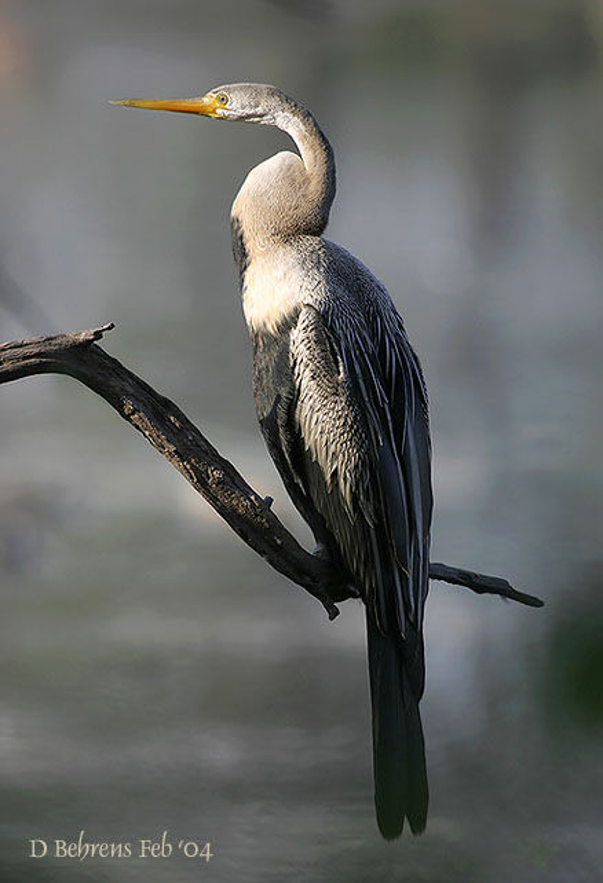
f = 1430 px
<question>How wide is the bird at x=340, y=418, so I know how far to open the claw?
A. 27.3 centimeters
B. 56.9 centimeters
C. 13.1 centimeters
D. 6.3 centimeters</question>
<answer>C</answer>
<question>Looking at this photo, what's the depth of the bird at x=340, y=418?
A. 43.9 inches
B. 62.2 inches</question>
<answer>A</answer>
